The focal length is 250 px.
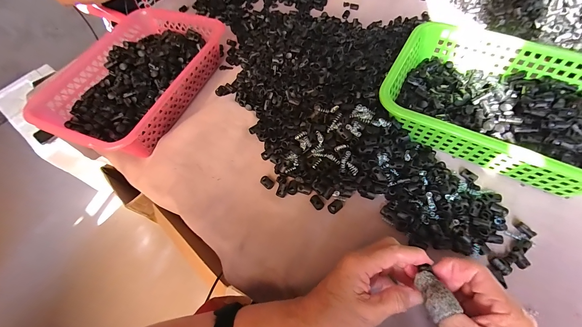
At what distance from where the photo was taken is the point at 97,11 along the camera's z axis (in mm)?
756

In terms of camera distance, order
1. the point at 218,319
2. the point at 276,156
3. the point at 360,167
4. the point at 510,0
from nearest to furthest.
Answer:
the point at 218,319 → the point at 360,167 → the point at 276,156 → the point at 510,0

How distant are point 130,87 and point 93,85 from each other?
0.086 meters

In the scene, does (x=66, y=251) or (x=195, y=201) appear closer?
(x=195, y=201)

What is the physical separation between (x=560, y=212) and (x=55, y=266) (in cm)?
138.6

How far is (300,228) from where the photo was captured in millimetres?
335

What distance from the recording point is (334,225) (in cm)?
33.8

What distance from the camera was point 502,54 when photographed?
0.399m

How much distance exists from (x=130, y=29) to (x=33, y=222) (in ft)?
2.941

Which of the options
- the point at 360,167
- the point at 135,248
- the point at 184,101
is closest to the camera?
the point at 360,167

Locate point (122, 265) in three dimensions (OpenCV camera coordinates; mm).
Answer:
(-639, 387, 958)

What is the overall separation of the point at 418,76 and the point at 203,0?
0.553 metres

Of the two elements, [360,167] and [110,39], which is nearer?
[360,167]

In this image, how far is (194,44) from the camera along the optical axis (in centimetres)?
47.7

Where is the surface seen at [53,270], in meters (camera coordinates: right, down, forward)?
(-0.870, 0.394, 0.925)

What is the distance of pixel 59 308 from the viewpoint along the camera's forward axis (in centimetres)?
91.8

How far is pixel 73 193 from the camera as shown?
90.4cm

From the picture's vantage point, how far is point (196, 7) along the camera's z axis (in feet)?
2.065

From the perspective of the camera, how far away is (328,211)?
0.347m

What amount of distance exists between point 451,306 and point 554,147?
26.6 cm

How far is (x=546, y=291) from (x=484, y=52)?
1.136 ft

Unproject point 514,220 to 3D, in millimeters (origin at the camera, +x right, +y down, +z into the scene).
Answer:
(286, 73, 324)

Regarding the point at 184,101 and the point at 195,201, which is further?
the point at 184,101
